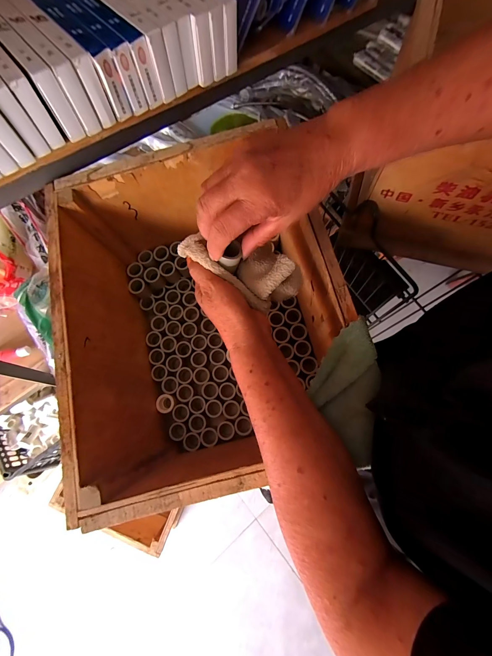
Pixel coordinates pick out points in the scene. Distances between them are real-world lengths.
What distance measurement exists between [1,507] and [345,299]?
1647 mm

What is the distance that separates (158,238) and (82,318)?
0.23 m

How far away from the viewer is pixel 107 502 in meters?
0.27

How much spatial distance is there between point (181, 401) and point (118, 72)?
47.7 cm

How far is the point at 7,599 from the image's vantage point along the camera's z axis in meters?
1.04

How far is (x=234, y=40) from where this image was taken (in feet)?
1.20

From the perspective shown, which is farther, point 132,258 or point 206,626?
point 206,626

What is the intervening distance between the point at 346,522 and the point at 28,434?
3.607 feet

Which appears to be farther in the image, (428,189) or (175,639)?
(175,639)

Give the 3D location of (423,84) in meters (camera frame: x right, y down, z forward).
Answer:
(0.134, -0.183, 0.198)

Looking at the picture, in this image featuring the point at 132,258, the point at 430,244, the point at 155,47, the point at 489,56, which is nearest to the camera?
the point at 489,56

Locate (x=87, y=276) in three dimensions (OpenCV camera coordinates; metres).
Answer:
(-0.232, -0.075, 0.385)

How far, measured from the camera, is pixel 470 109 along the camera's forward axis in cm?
19.9

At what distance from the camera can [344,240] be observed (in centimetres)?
48.7

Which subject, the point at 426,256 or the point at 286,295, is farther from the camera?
the point at 426,256

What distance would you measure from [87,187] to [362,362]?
42.0 centimetres

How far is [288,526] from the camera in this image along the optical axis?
19.9 cm

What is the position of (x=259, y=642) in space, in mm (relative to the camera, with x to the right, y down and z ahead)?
(52, 1237, 1037)

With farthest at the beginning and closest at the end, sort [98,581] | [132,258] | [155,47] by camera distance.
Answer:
[98,581], [132,258], [155,47]

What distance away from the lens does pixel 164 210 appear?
1.438ft

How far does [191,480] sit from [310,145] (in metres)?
0.32

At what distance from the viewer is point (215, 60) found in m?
0.37

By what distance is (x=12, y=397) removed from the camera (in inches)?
27.04
